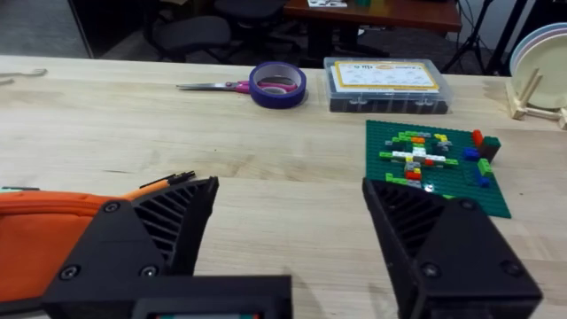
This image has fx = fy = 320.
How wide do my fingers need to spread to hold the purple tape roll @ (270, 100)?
9.1 centimeters.
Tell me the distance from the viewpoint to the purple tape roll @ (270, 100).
51.5 centimeters.
